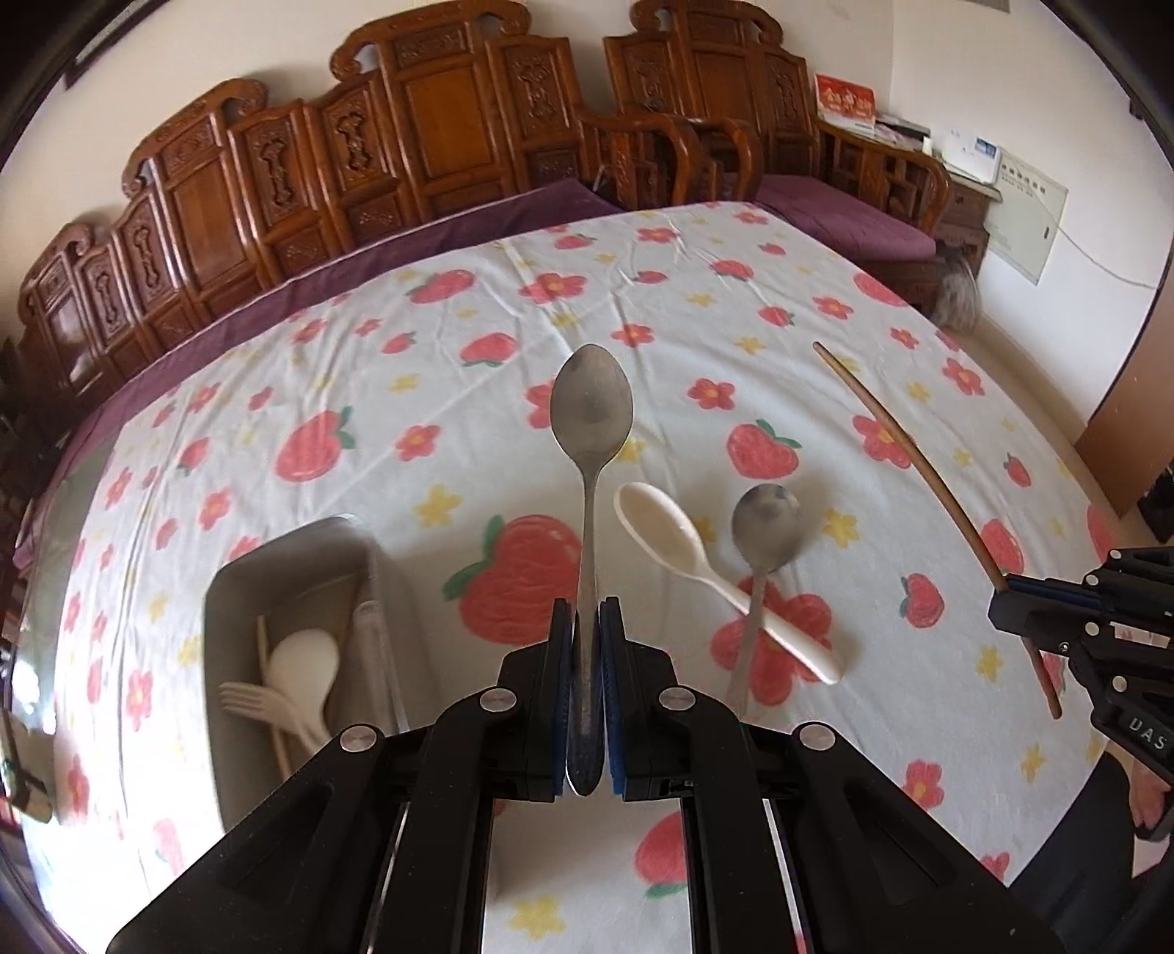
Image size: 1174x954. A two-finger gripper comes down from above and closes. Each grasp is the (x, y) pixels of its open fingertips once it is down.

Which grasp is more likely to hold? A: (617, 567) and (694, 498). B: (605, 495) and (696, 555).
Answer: A

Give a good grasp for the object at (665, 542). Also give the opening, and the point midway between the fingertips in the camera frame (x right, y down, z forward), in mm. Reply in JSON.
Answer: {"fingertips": [[605, 565], [687, 487]], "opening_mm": 70, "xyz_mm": [35, 14, 251]}

